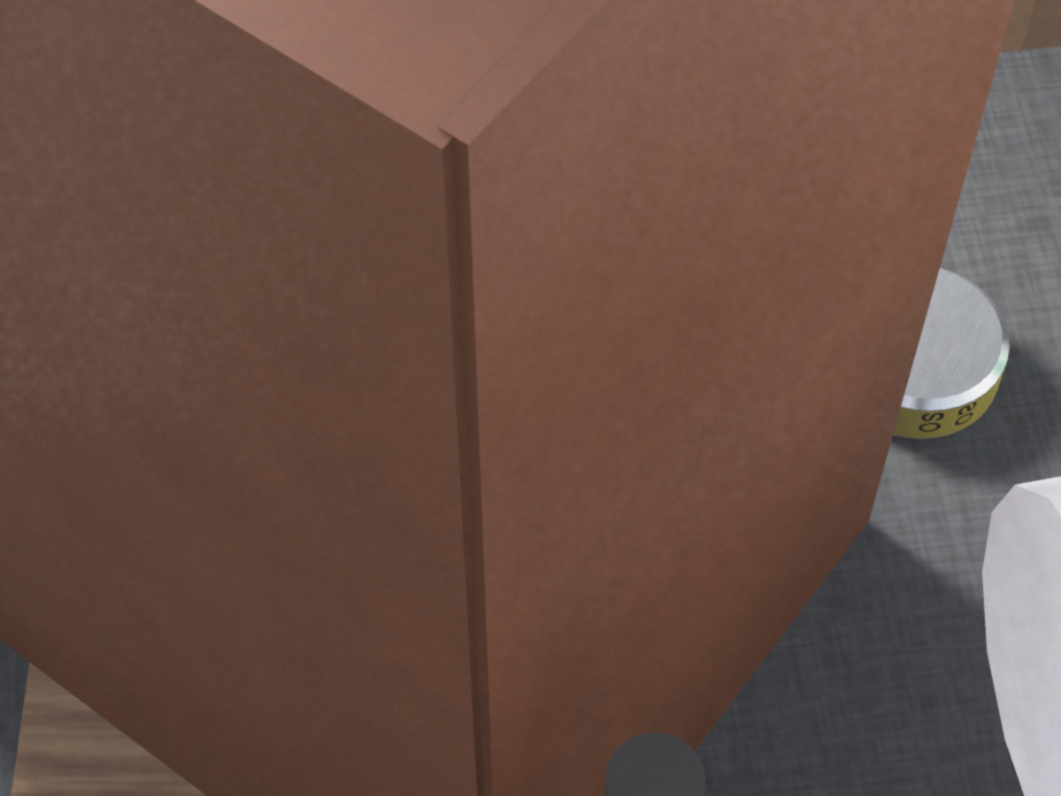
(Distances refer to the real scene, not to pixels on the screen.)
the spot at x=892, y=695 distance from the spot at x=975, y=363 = 17 centimeters
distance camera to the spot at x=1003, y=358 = 105 centimeters
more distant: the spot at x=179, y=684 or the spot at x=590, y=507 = The spot at x=179, y=684
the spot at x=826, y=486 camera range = 90 centimeters
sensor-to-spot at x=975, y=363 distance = 104 centimeters
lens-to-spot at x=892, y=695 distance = 99 centimeters
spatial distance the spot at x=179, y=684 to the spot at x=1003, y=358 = 44 centimeters
